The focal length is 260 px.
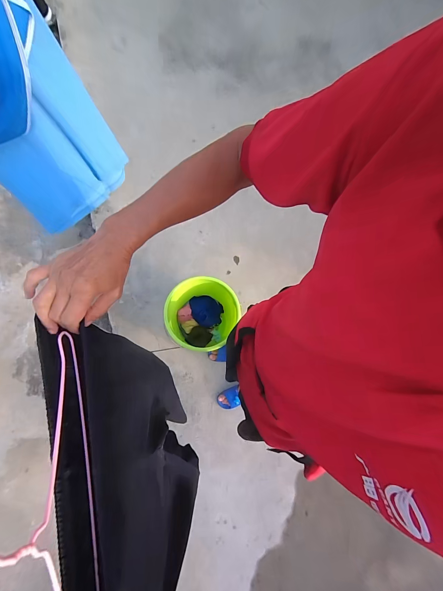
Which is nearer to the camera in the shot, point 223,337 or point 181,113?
point 223,337

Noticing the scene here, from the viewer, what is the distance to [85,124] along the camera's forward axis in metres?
0.78

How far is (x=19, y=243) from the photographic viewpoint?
6.039ft

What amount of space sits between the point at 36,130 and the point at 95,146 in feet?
0.56

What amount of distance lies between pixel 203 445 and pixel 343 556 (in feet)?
2.75

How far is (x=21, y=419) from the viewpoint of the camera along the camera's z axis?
149.7cm

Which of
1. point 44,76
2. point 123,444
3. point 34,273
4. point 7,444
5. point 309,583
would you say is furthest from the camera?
point 7,444

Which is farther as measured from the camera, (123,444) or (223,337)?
(223,337)

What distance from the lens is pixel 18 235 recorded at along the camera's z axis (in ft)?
6.05

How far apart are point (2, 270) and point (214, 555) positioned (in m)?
2.11

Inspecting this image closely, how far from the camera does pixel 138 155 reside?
170.5cm

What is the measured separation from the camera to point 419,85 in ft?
0.61

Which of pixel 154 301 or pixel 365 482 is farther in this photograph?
pixel 154 301

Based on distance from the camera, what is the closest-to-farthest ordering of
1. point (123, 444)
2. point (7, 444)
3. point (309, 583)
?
1. point (123, 444)
2. point (309, 583)
3. point (7, 444)

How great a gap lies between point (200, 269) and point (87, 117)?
3.133 feet

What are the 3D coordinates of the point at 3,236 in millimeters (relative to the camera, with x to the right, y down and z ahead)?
(-1583, -421, 1809)

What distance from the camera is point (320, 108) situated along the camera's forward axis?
0.866 ft

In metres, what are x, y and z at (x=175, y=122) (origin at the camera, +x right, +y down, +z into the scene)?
(-0.320, -1.135, 1.782)

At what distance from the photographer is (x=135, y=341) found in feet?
4.91

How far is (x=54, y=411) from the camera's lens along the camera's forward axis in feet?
0.94

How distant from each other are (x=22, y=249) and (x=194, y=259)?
4.084ft

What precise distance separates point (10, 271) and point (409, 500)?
87.15 inches

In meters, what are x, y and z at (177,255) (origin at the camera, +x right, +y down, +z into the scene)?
(-0.277, -0.239, 1.582)
